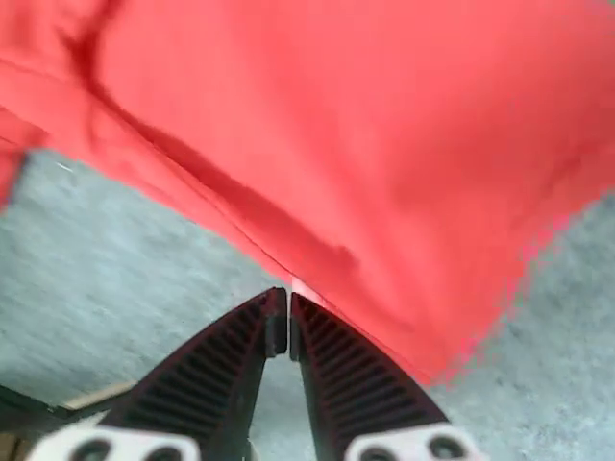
Question: Is it the case that the spot at (239, 185) is closer to the camera than the spot at (259, 41)? Write 1 for yes and 0 for no.
Answer: 0

Question: Compared with the spot at (151, 265), is the spot at (200, 99) closer to the camera? Write 1 for yes and 0 for no.
Answer: 1

Question: Please report the distance between the lens and the spot at (280, 424). I need it in centimetres. Round it.
Answer: ~25 centimetres

Question: How far away does the spot at (159, 112) sit from the point where this was shot? I need it in centimetres. Round it.
Answer: ~17 centimetres

